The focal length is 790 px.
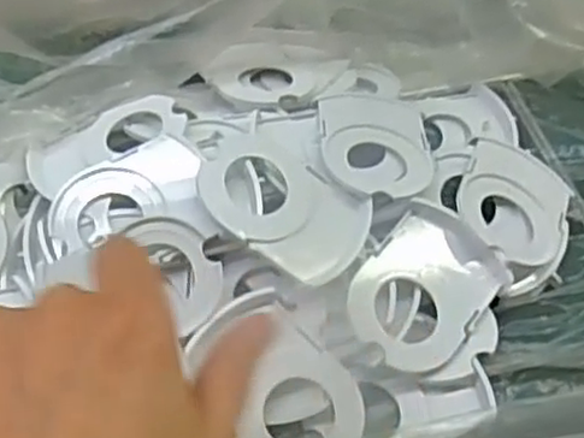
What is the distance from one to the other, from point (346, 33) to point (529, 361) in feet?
0.682

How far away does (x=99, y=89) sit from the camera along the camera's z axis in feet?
1.332

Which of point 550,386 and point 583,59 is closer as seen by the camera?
point 550,386

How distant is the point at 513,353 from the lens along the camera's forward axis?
0.359 meters

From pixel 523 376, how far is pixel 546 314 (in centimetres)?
3.2

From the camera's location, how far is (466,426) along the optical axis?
1.096ft

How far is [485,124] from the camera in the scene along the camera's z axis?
445 mm

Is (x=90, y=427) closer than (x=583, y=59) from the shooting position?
Yes

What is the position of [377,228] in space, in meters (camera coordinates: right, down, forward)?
(0.040, 0.004, 0.371)

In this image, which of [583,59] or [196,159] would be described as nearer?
[196,159]

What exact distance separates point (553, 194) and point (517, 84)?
0.319ft

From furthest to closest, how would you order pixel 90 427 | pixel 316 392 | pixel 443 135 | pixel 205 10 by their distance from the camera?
pixel 443 135
pixel 205 10
pixel 316 392
pixel 90 427

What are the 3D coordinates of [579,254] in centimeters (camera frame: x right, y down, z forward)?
(14.2, 1.8, 40.0)

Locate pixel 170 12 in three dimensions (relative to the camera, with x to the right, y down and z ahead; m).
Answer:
(-0.061, -0.104, 0.398)

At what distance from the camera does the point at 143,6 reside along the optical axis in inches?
15.52

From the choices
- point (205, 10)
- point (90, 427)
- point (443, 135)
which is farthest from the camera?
point (443, 135)

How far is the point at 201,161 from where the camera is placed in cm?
35.5

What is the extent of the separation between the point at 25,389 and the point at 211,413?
0.057 meters

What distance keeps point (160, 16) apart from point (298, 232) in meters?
0.135

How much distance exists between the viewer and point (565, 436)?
0.333 meters

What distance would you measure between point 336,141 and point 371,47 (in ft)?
0.322

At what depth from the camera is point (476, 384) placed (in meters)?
0.353

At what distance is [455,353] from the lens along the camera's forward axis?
0.351m
